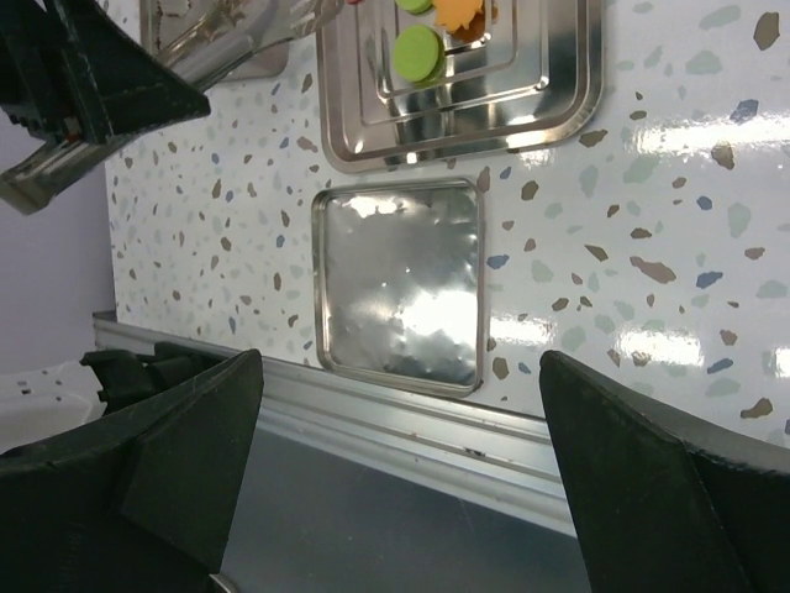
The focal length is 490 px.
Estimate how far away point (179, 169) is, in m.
0.62
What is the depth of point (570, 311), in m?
0.37
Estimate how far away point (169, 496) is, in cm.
9.0
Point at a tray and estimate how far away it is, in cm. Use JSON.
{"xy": [396, 247], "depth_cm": 44.9}
